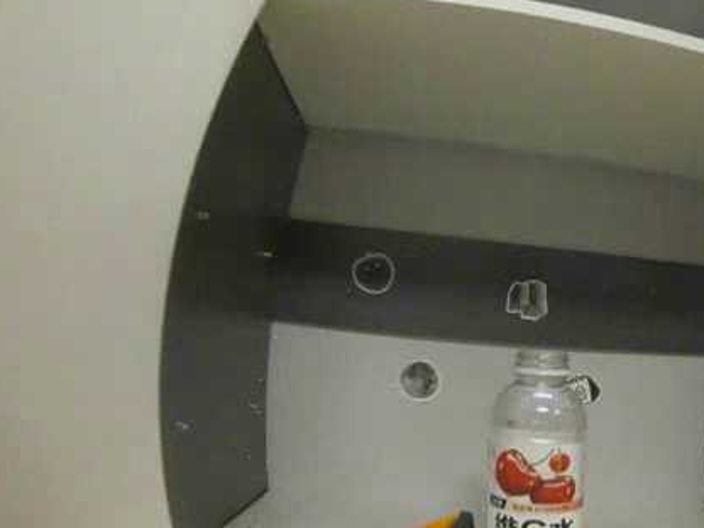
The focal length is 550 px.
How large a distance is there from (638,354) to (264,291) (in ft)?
1.267

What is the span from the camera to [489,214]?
0.540m

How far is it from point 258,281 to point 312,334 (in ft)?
0.294

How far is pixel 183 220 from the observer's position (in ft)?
1.114

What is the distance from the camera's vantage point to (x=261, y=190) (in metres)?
0.479

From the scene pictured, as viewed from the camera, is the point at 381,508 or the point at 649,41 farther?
the point at 381,508

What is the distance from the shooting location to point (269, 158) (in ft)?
1.592

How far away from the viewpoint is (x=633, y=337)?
1.646 ft

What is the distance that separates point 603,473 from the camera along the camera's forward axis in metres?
0.496

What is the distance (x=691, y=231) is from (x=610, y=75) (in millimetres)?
260

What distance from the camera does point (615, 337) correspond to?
0.505 meters

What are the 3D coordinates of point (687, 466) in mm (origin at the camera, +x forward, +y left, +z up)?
(480, -346, -261)

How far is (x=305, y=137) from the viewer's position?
22.61 inches

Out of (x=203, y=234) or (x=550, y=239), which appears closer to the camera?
(x=203, y=234)

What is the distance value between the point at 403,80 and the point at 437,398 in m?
0.337

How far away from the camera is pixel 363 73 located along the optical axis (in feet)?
1.445

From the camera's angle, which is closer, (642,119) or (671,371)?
(642,119)

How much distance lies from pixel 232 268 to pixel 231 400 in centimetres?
12.1

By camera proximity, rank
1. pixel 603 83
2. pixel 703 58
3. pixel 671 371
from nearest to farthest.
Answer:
pixel 703 58 → pixel 603 83 → pixel 671 371

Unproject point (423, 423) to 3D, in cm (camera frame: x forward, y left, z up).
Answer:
(53.0, -6.3, -17.9)

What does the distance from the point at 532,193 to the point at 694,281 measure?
8.17 inches

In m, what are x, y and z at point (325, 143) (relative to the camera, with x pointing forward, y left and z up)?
(0.574, 0.036, 0.140)

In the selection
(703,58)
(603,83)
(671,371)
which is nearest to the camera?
(703,58)
